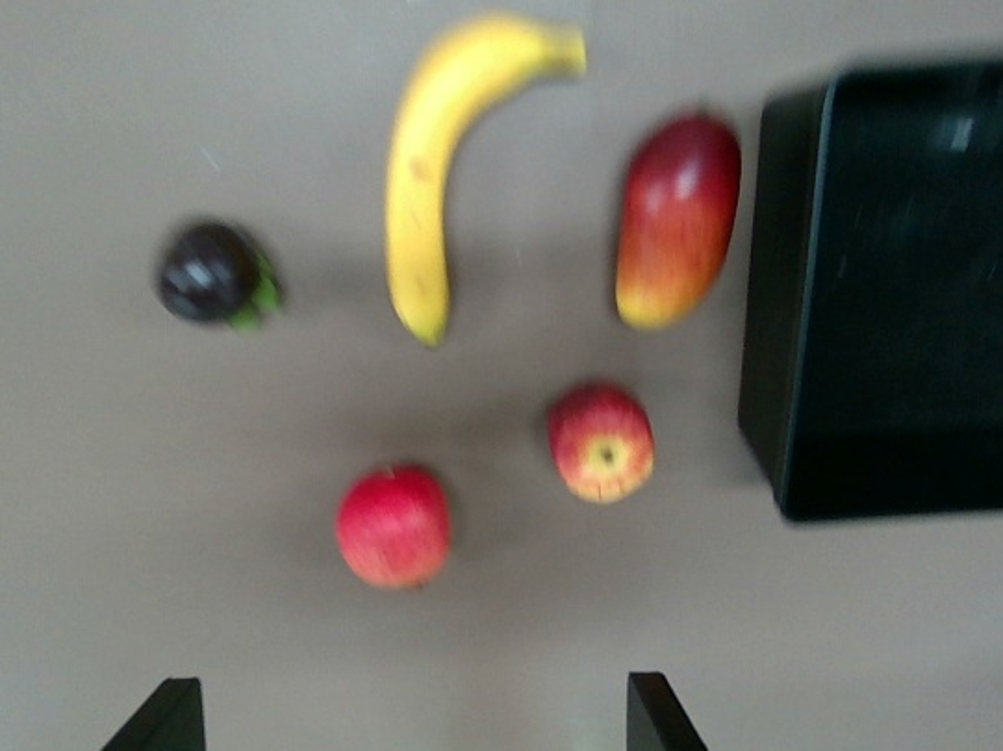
The Euclidean distance from the box at <905, 299> to the dark purple fruit at <215, 271> measures 42.2 cm.
From the camera's viewpoint, the farther of the banana at <432, 152> and the box at <905, 299> is the box.
Edge to edge, the apple at <601, 440> spans 6.2 cm.
The true width of the red-yellow mango at <675, 219> is 6.3 cm.
Along its longest axis, the red-yellow mango at <675, 219> measures 11.6 cm.
The red pomegranate at <395, 523> is roughly 7.5 cm across.
The apple at <601, 440> lies at a distance from the red pomegranate at <395, 523> of about 13.8 cm.
